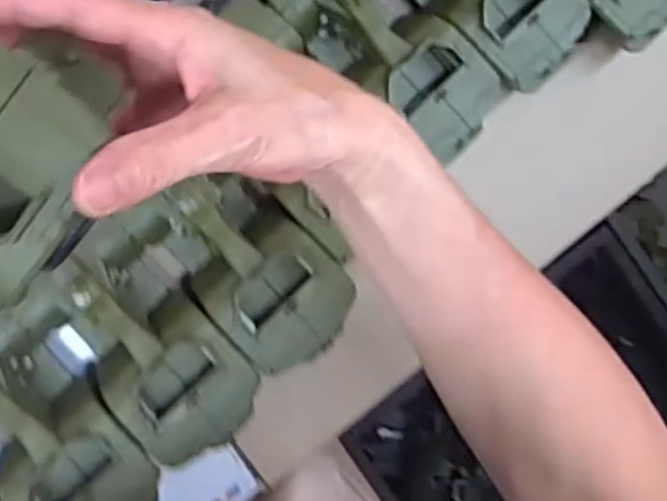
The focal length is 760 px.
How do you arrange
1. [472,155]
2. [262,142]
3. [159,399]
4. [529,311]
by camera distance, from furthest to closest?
[472,155] → [159,399] → [529,311] → [262,142]

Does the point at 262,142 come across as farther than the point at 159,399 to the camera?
No

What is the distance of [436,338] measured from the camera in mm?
327

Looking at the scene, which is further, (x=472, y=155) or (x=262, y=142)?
(x=472, y=155)

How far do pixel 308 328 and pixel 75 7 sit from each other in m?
0.276

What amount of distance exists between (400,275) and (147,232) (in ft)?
0.617

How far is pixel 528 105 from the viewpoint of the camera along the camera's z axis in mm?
763

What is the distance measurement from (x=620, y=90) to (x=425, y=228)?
468 millimetres

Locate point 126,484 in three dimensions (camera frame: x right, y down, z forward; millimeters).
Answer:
(-124, 136, 464)

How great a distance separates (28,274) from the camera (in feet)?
0.793

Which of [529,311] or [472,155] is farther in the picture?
[472,155]

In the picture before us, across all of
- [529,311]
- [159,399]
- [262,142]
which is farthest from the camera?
[159,399]

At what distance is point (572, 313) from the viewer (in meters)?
0.333

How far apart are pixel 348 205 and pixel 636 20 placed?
0.303 metres

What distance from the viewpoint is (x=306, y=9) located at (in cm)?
45.2

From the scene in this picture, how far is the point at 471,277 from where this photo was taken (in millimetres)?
306

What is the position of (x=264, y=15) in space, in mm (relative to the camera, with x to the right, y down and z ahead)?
(-42, -145, 449)

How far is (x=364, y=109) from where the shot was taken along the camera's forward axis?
279 mm

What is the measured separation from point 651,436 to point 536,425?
0.166 feet

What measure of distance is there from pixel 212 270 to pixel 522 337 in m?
0.231

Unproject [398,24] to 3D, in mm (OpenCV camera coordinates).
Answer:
(43, -152, 500)

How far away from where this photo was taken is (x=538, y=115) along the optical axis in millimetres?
756

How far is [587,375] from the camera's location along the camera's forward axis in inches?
12.73
